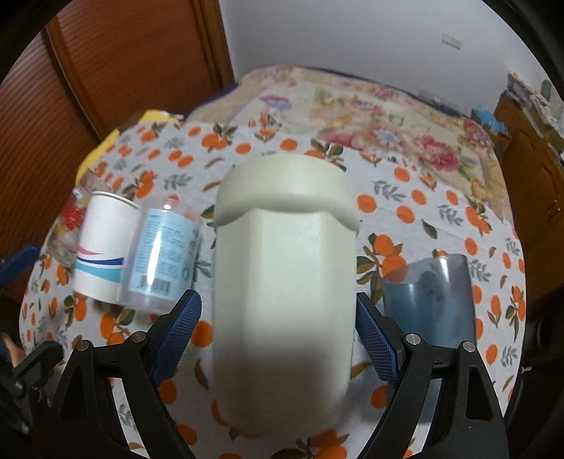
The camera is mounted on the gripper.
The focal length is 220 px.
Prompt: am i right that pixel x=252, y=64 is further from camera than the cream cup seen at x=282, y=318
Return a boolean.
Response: True

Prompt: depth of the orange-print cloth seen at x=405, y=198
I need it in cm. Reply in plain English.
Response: 19.1 centimeters from the camera.

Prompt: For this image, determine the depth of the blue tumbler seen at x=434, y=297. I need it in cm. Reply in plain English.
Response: About 9.5 centimeters from the camera.

